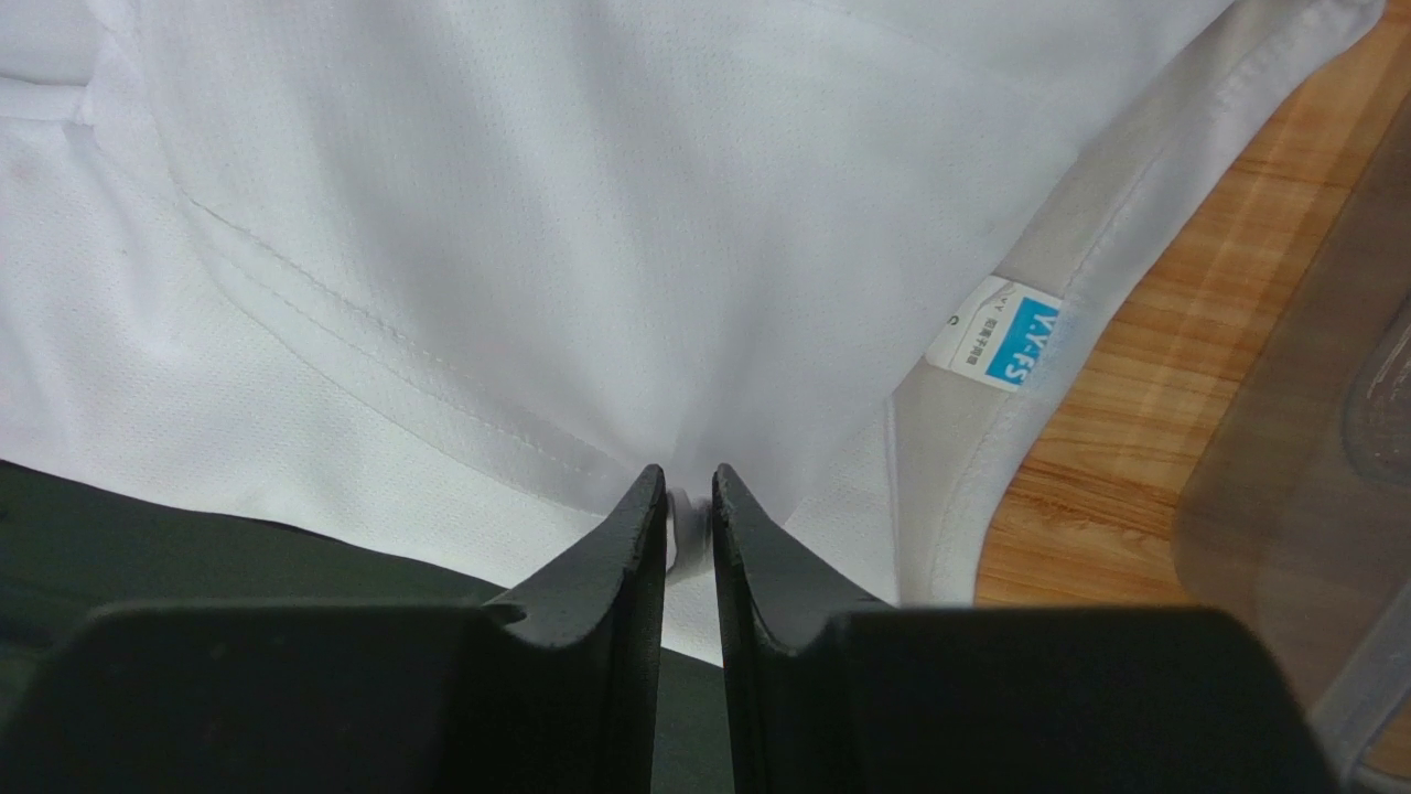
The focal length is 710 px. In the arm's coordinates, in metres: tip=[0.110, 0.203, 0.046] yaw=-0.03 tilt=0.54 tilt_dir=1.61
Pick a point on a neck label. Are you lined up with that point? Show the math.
Neck label: pixel (1013, 339)
Spot straight below the gripper: (698, 441)
Offset right in the picture ≈ 0.076 m
Offset up in the picture ≈ 0.021 m
Picture right, in the arm's axes = (cos(yaw), sin(yaw)) = (cos(-0.03), sin(-0.03)) = (1.000, -0.030)
Picture up, in the arm's axes = (-sin(yaw), cos(yaw)) = (0.030, 1.000)
Move = offset right · picture right + offset up · picture up = 0.076 · (1.000, -0.030) + 0.021 · (0.030, 1.000) = (0.077, 0.019) m
New position = tip + move = (0.110, 0.203) + (0.077, 0.019) = (0.187, 0.222) m
Distance to move = √(0.077² + 0.019²) = 0.079 m
Lined up (within 0.02 m)? 0.079 ≥ 0.02, so no
